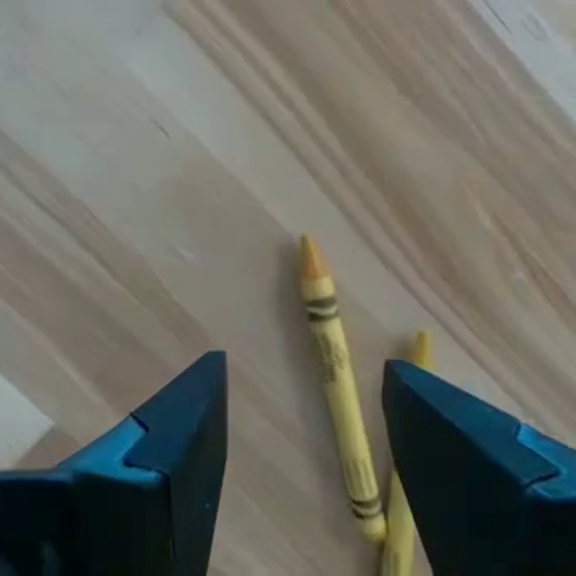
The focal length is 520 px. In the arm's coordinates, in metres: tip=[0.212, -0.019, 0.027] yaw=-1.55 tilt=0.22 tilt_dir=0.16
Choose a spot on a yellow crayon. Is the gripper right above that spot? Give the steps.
Yellow crayon: pixel (335, 399)
Spot straight below the gripper: (313, 337)
Offset right in the picture ≈ 0.006 m
Offset up in the picture ≈ -0.018 m
Picture right, in the arm's axes = (cos(yaw), sin(yaw)) = (cos(-1.55), sin(-1.55)) = (0.021, -1.000)
Picture up, in the arm's axes = (-sin(yaw), cos(yaw)) = (1.000, 0.021)
Move = offset right × picture right + offset up × picture up = 0.006 × (0.021, -1.000) + (-0.018) × (1.000, 0.021) = (-0.018, -0.006) m
Target = tip + move = (0.212, -0.019) + (-0.018, -0.006) = (0.194, -0.025) m
Distance to move = √((-0.018)² + (-0.006)²) = 0.019 m
Lined up (within 0.02 m)? 0.019 < 0.02, so yes
